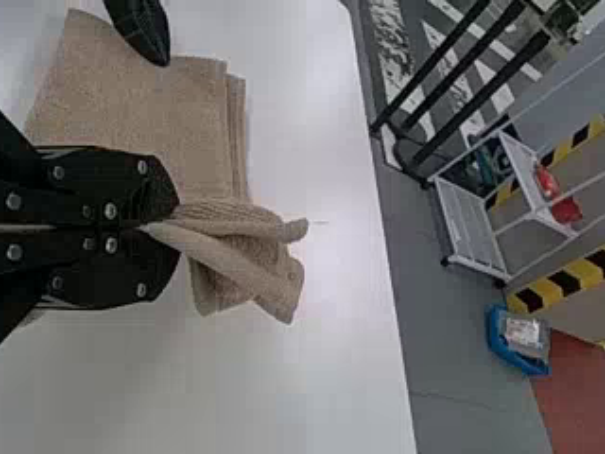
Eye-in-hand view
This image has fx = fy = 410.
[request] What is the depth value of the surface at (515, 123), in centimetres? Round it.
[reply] Roughly 230 centimeters.
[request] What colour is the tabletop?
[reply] The tabletop is white.
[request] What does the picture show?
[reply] A black robotic gripper is pinching beige fabric over a white table.
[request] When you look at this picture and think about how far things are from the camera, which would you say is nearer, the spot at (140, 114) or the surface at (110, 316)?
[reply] The surface at (110, 316).
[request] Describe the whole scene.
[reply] A black gripper holds beige fabric above a white table, with more of the fabric lying folded on the surface. Beyond the table is a grey floor with a white metal rack, a blue container and a reddish area. Yellow and black striped tape runs along the surfaces near the rack.
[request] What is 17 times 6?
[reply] It's 102.
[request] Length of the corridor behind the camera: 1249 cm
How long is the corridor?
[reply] 1249 cm
